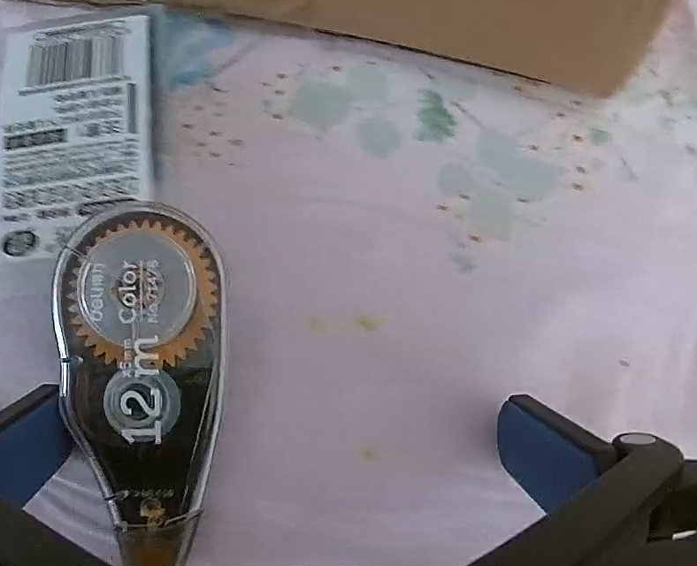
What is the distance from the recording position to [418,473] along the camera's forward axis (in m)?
0.151

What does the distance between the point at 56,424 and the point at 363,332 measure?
0.250ft

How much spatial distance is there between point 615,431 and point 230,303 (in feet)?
0.343

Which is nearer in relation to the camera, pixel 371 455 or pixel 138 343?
pixel 138 343

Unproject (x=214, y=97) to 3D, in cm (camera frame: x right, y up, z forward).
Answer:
(-3.8, 5.3, 18.1)

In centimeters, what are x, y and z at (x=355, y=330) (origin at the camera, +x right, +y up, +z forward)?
(0.2, -1.2, 16.2)

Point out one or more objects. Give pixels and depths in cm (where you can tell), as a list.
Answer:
- flat white packet [71, 149]: 16.0 cm
- clear correction tape dispenser [140, 344]

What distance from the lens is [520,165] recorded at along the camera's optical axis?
0.184m

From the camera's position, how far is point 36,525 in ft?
0.212

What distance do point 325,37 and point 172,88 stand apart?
50mm

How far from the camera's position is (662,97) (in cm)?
20.1

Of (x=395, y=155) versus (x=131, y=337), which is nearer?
(x=131, y=337)

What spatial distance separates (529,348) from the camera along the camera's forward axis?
165 millimetres

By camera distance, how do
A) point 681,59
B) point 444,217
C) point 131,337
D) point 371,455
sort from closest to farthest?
1. point 131,337
2. point 371,455
3. point 444,217
4. point 681,59

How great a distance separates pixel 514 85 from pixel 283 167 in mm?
77

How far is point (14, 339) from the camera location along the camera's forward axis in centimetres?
14.9

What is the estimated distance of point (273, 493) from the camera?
14.5 centimetres

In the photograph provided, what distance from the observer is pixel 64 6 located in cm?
18.7
